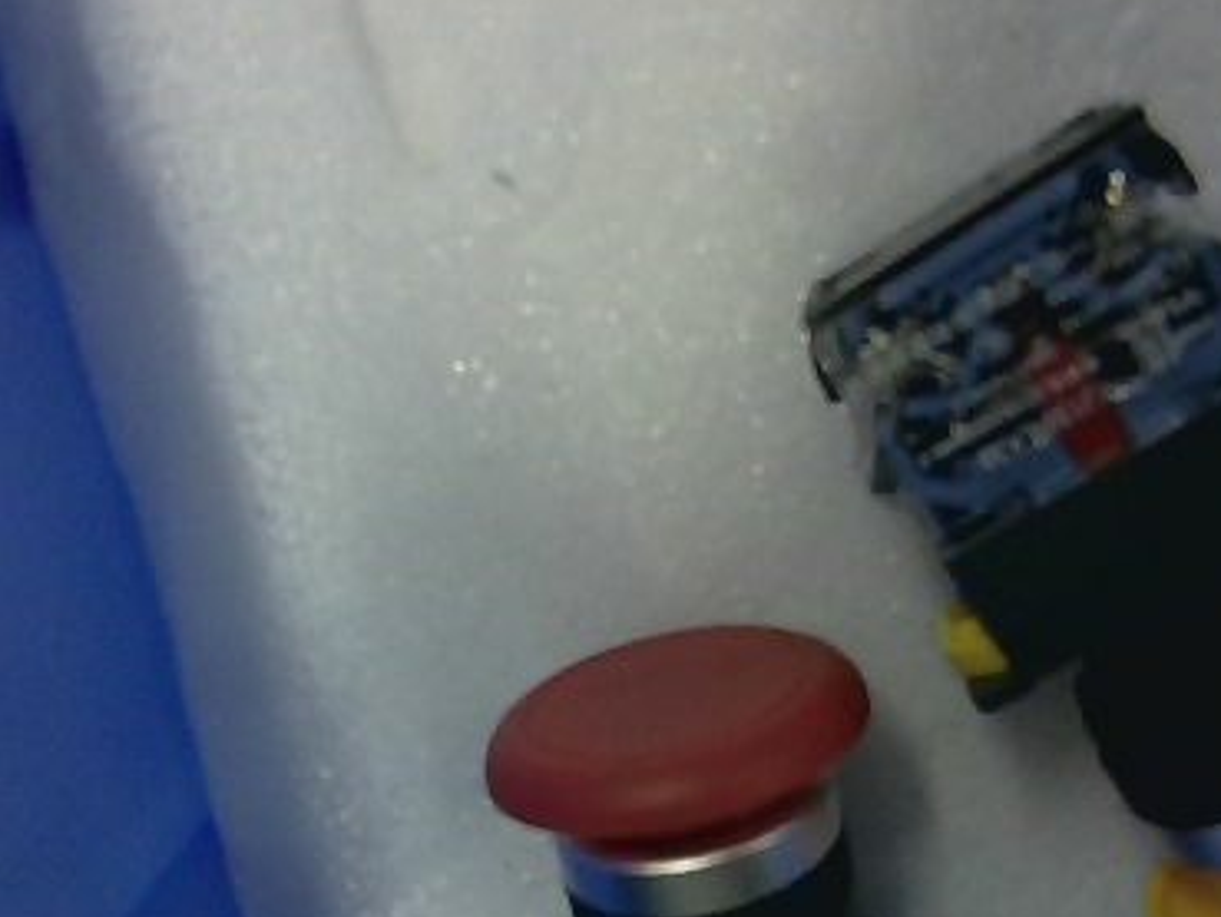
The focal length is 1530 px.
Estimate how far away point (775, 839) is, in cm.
16.4
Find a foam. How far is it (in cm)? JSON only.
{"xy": [458, 147], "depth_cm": 17.7}
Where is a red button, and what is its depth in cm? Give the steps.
Location: (686, 736)
Opposite edges: (487, 779), (867, 703)
Span in the image = sqrt((867 - 487)^2 + (779 - 703)^2) = 388 px
Physical span ≈ 4.3 cm
Depth = focal length * physical span / span in the image = 1530 * 4.3 / 388 = 17.0 cm
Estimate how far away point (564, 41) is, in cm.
17.3
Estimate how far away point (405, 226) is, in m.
0.180
